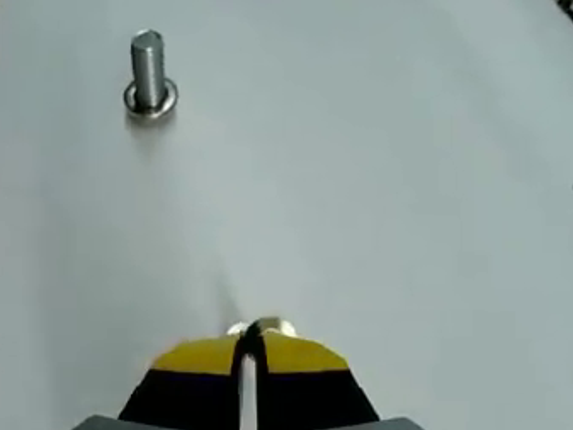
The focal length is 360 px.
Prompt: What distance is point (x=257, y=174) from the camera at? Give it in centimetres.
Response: 22.8 cm

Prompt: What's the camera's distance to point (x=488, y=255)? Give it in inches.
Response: 9.9 in

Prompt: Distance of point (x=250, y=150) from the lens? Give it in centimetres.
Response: 23.3 cm

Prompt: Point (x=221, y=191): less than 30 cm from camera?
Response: Yes

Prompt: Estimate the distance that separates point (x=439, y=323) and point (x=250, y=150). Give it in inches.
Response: 6.8 in

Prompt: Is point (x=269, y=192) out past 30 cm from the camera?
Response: No

